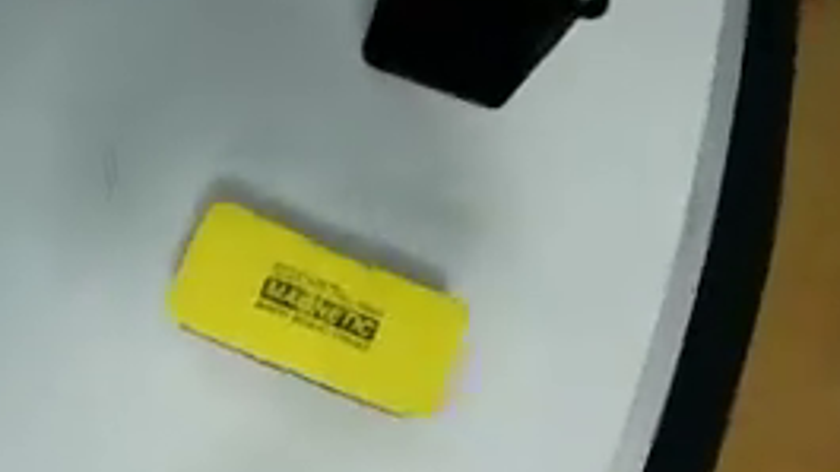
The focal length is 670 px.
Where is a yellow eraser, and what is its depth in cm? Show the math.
Location: (318, 305)
Edges: (180, 253), (457, 371)
Apparent size = sqrt((457 - 180)**2 + (371 - 253)**2) = 301 px
Physical size ~ 11.3 cm
Distance from the camera = focal length * physical size / apparent size = 670 * 11.3 / 301 = 25.2 cm
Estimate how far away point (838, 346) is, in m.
1.229
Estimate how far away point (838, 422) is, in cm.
119.6
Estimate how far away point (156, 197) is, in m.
0.272
